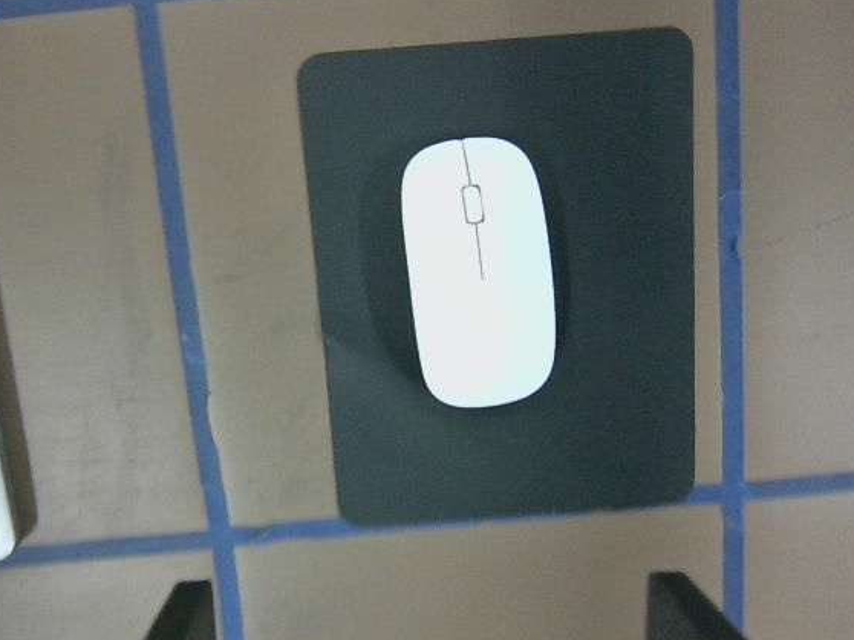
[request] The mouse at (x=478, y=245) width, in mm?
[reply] 56 mm
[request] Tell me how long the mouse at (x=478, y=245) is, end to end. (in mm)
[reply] 111 mm
